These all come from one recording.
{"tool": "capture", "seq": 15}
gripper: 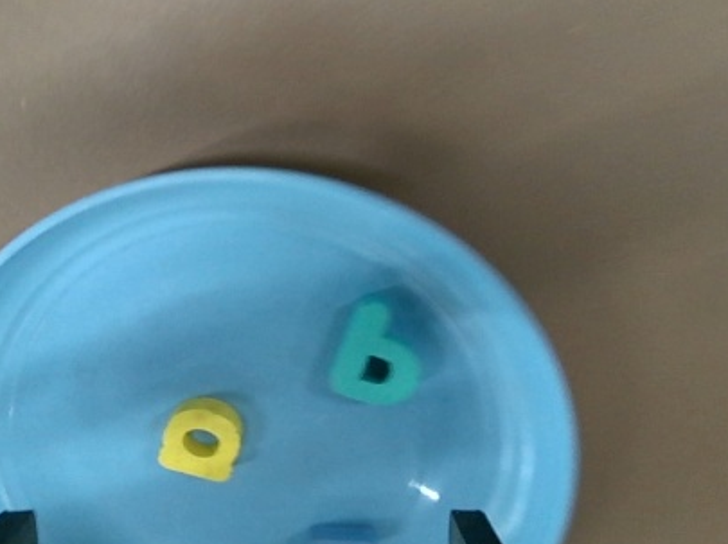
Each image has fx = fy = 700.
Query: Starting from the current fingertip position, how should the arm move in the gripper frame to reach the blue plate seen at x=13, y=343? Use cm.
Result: left 7.4 cm, up 3.3 cm and forward 5.0 cm
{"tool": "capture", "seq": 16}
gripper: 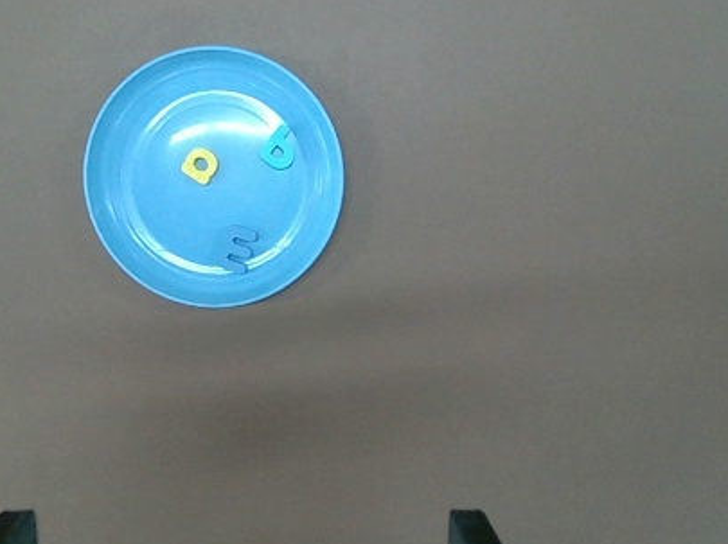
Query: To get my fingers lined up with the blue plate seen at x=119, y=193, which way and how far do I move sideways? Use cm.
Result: left 12.2 cm
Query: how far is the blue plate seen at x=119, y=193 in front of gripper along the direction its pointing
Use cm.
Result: 38.5 cm
